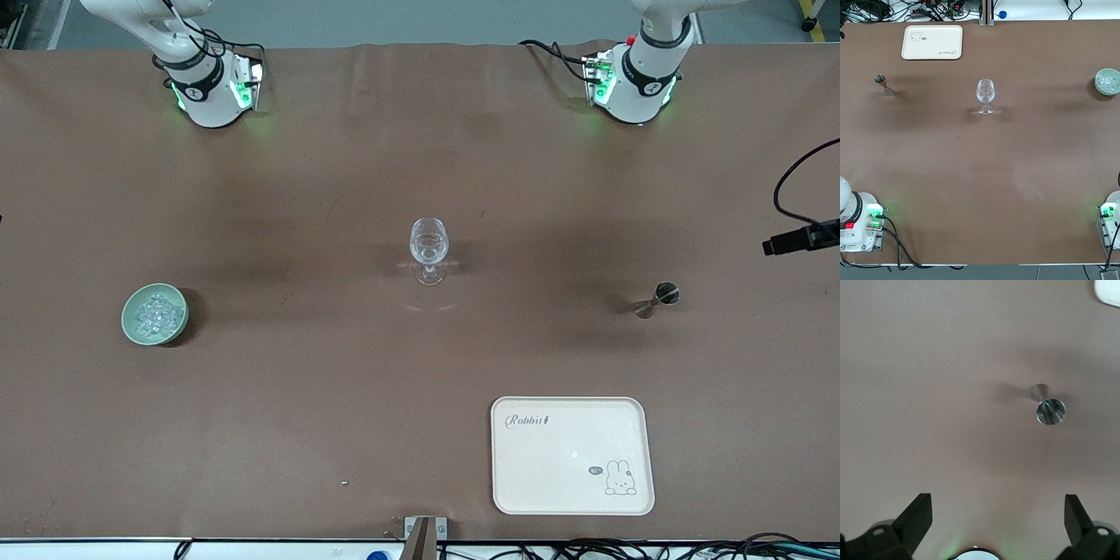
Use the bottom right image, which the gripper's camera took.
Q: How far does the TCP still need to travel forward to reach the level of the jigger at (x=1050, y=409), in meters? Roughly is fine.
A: 0.21 meters or so.
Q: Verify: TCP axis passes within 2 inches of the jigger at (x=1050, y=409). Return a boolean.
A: false
